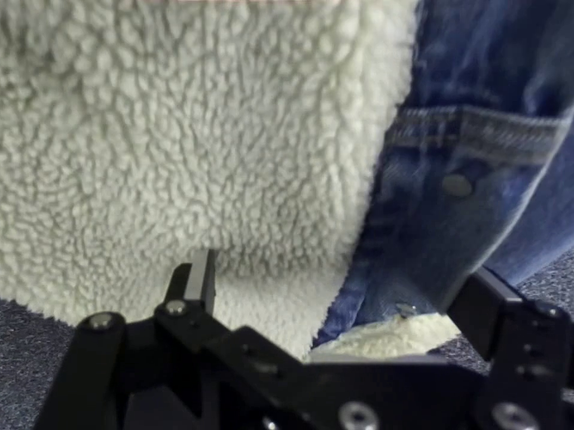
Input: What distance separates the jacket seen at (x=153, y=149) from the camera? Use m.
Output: Around 0.120 m.
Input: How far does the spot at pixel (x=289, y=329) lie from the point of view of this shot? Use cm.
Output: That's 17.4 cm.
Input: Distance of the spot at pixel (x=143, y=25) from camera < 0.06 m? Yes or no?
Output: no
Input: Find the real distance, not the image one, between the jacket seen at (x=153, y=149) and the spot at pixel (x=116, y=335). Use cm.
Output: Around 5.5 cm, point to point.
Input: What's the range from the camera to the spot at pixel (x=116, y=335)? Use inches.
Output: I'd say 3.8 in.
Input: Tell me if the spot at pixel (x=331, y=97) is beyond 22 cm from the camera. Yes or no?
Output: no
